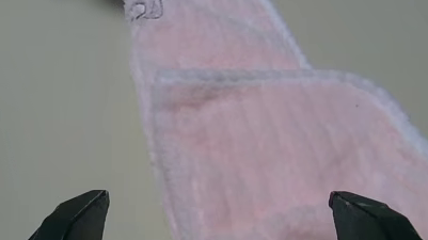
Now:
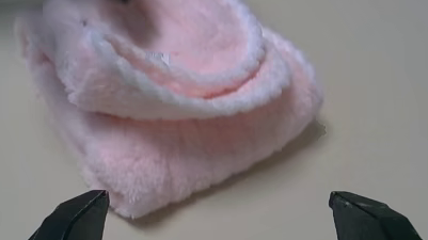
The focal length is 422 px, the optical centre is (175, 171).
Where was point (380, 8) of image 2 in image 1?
[425, 27]
